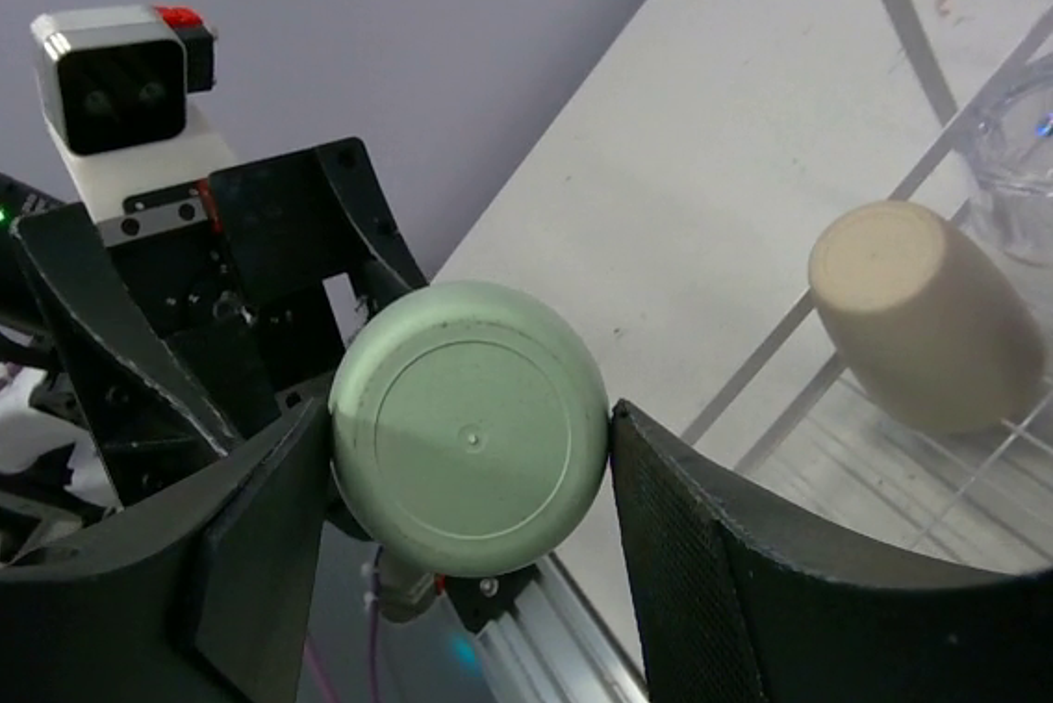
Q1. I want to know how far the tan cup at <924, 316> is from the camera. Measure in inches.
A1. about 10.8 in

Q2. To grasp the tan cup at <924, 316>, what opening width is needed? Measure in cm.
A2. about 7.2 cm

